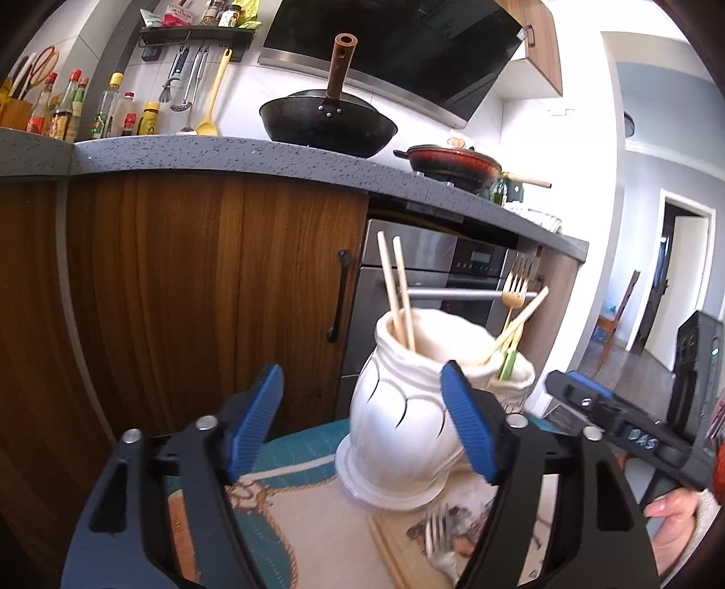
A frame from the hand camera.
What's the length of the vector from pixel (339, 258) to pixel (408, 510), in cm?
The distance is about 34.0 centimeters.
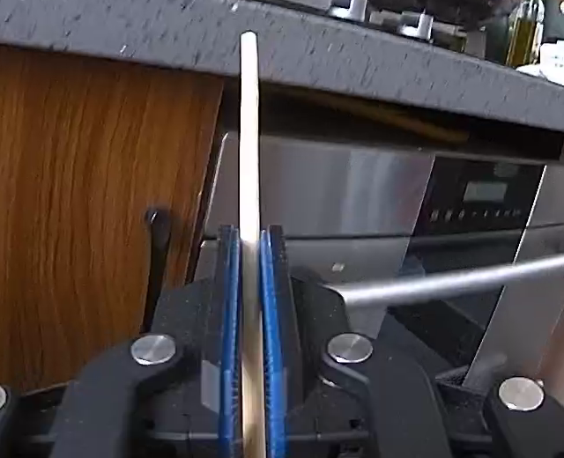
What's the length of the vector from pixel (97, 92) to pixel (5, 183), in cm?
The distance is about 7.8 centimeters.
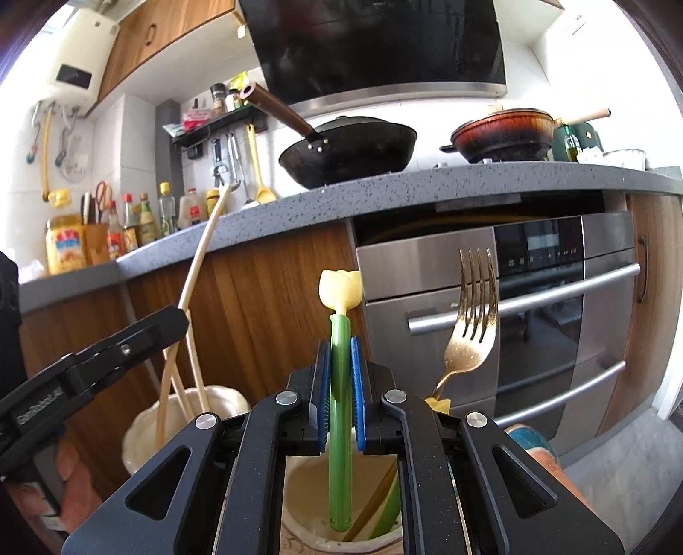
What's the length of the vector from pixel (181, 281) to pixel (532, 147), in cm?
The distance is about 81.8 centimeters.
